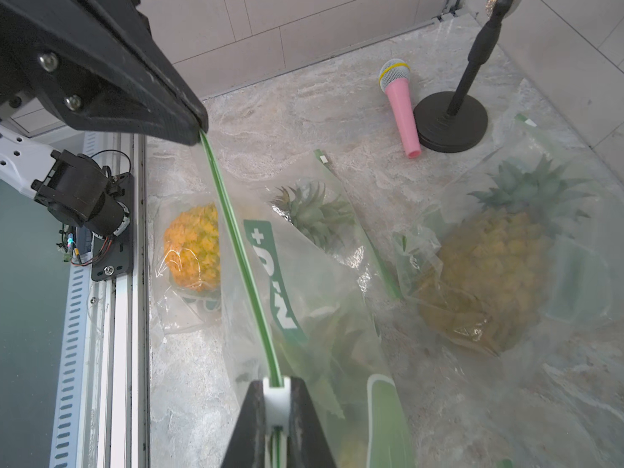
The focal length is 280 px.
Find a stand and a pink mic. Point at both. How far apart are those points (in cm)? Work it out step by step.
Stand: pixel (452, 122), depth ≈ 47.2 cm
Pink mic: pixel (402, 107), depth ≈ 48.2 cm
Gap across the image ≈ 8.3 cm
Depth gap = 48.2 - 47.2 = 1.0 cm
Distance = sqrt(gap across the image^2 + depth gap^2) = sqrt(8.3^2 + 1.0^2) = 8.4 cm
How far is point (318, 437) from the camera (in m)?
0.07
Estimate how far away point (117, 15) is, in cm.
11.7
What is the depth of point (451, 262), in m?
0.30
